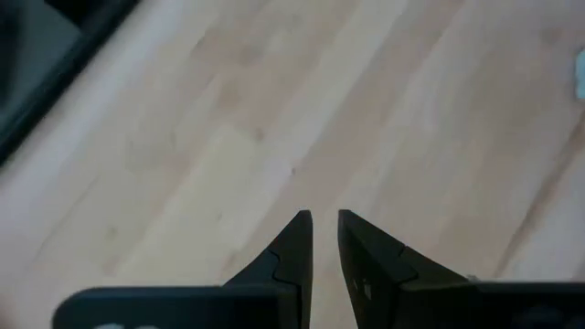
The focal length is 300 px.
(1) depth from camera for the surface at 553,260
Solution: 0.230 metres
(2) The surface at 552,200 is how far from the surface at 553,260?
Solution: 0.048 metres
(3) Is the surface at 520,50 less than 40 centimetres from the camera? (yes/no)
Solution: yes
